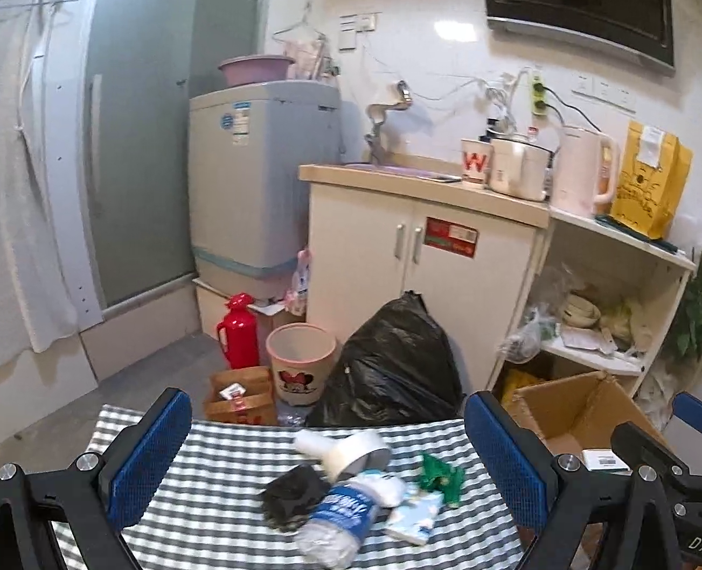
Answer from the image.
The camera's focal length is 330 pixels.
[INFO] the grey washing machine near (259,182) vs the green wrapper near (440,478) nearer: The green wrapper
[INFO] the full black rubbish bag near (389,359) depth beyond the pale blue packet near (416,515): 59.9 centimetres
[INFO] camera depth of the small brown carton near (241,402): 81.0 centimetres
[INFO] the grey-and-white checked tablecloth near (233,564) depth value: 23.6 centimetres
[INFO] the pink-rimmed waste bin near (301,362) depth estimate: 101.3 centimetres
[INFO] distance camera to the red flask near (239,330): 107.2 centimetres
